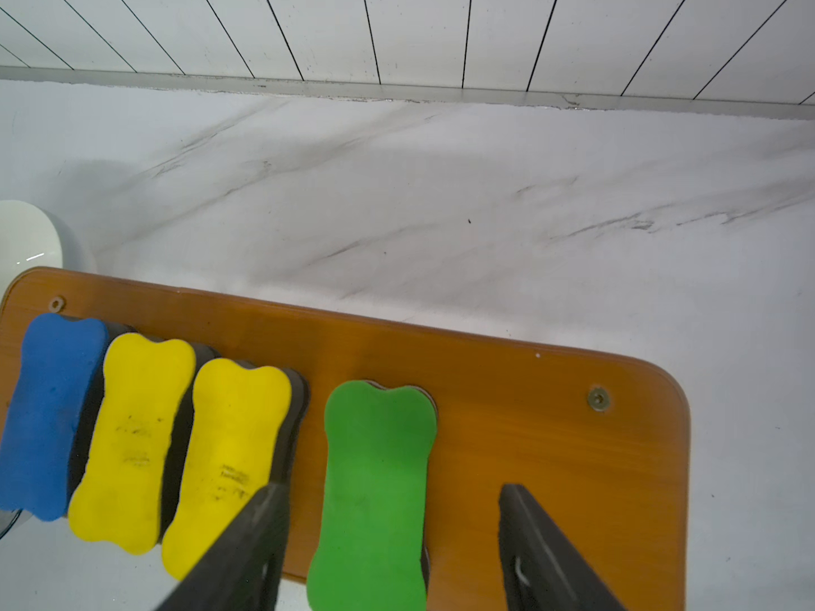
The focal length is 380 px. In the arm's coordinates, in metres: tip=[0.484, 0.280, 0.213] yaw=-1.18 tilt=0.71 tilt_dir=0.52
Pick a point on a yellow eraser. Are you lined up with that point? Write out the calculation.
Yellow eraser: pixel (150, 368)
Going straight down, the gripper lands at: (422, 429)
Gap right in the image ≈ -0.092 m
Gap up in the image ≈ 0.032 m
Image right, in the arm's axes = (cos(yaw), sin(yaw)) = (cos(-1.18), sin(-1.18)) = (0.381, -0.925)
Image up, in the arm's axes = (-sin(yaw), cos(yaw)) = (0.925, 0.381)
Move = gap right · image right + gap up · image up = -0.092 · (0.381, -0.925) + 0.032 · (0.925, 0.381) = (-0.005, 0.097) m
Goal = tip + move = (0.484, 0.280) + (-0.005, 0.097) = (0.479, 0.377) m
Length of the move = √((-0.005)² + 0.097²) = 0.097 m
Lined up (within 0.02 m)? 0.097 ≥ 0.02, so no
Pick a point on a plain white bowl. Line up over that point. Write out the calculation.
Plain white bowl: pixel (4, 240)
Going straight down, the gripper lands at: (422, 429)
Gap right in the image ≈ -0.333 m
Gap up in the image ≈ 0.132 m
Image right, in the arm's axes = (cos(yaw), sin(yaw)) = (cos(-1.18), sin(-1.18)) = (0.381, -0.925)
Image up, in the arm's axes = (-sin(yaw), cos(yaw)) = (0.925, 0.381)
Move = gap right · image right + gap up · image up = -0.333 · (0.381, -0.925) + 0.132 · (0.925, 0.381) = (-0.005, 0.358) m
Goal = tip + move = (0.484, 0.280) + (-0.005, 0.358) = (0.479, 0.638) m
Length of the move = √((-0.005)² + 0.358²) = 0.358 m
Lined up to begin with (within 0.02 m)? 0.358 ≥ 0.02, so no
